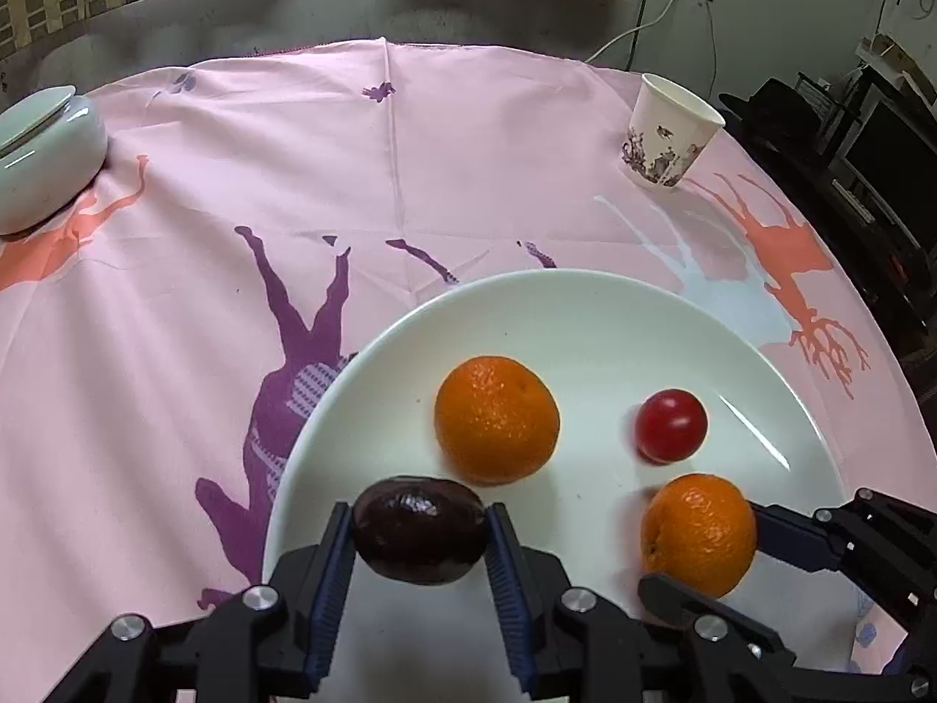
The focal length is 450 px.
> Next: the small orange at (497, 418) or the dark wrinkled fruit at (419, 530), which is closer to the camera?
The dark wrinkled fruit is nearer.
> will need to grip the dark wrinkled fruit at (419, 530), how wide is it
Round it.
Just about 3 centimetres.
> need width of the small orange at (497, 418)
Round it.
Maybe 4 centimetres.
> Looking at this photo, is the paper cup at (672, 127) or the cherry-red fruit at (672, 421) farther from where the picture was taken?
The paper cup, by depth.
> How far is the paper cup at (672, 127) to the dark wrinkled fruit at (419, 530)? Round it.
The distance is about 32 centimetres.
